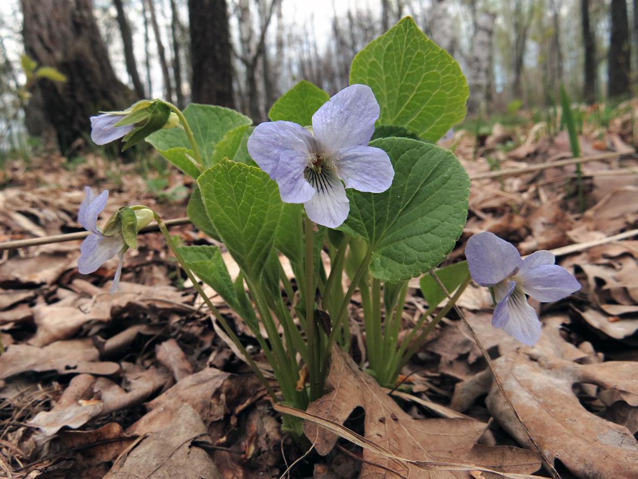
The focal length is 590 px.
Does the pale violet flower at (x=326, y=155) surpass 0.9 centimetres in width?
yes
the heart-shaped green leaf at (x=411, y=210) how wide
2.5 centimetres
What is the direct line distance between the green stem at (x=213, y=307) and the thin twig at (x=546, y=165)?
15.7 centimetres
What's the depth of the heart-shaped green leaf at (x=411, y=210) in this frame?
10.5 centimetres
